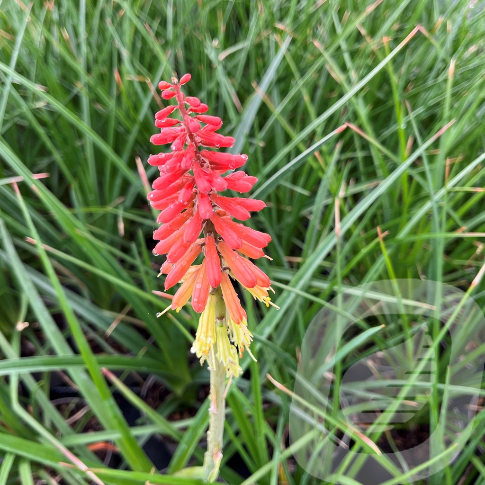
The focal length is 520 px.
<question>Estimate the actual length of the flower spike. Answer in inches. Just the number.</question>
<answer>4.8</answer>
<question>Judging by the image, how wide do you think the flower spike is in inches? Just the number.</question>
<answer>1.8</answer>
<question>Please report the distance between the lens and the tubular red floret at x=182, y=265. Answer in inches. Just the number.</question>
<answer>8.5</answer>
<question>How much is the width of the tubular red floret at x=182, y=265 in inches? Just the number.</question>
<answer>0.2</answer>
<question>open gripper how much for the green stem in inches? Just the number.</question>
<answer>0.3</answer>
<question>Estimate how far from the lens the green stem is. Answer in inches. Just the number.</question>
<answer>9.3</answer>
